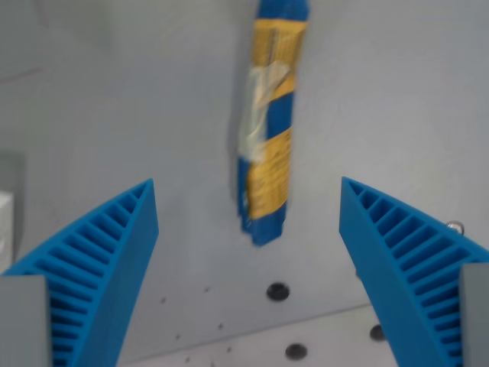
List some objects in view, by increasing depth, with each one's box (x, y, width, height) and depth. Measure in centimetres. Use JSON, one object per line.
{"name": "blue and yellow packet", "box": [238, 0, 71, 246], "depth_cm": 28.0}
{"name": "white plastic object", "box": [0, 191, 14, 83], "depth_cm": 32.2}
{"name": "metal ring", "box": [447, 220, 18, 15], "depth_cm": 34.4}

